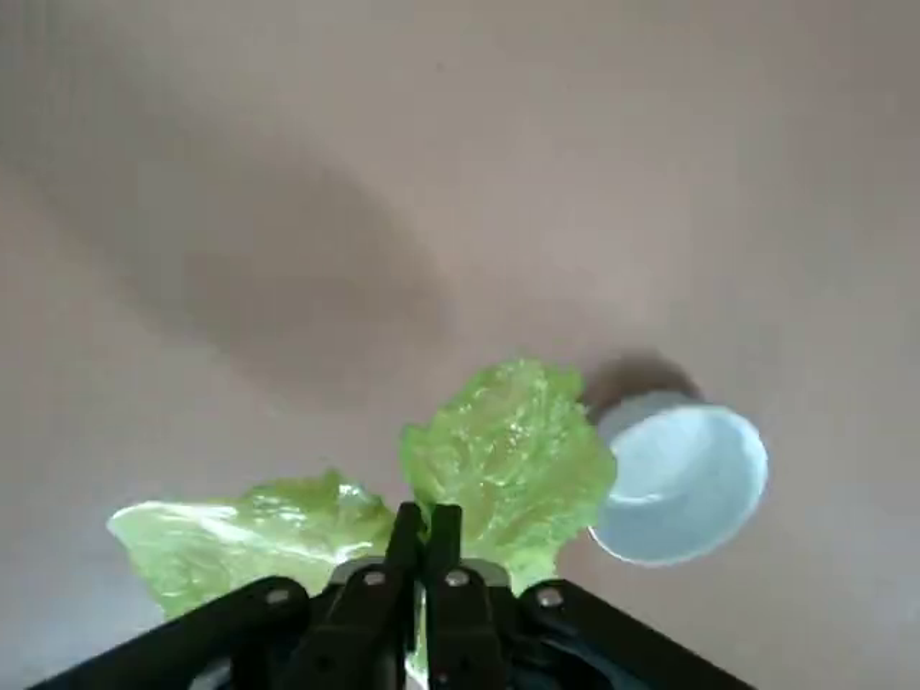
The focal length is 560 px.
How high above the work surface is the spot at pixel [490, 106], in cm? The spot at pixel [490, 106] is 0.0 centimeters above the work surface.
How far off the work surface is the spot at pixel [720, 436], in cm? Relative to the work surface, the height of the spot at pixel [720, 436] is 2.0 centimeters.
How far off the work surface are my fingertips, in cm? To bring its tips level with the work surface, the hand must descend 19.3 centimeters.
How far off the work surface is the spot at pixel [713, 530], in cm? Relative to the work surface, the height of the spot at pixel [713, 530] is 4.0 centimeters.
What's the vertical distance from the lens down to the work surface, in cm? The camera is 31.6 centimeters above the work surface.
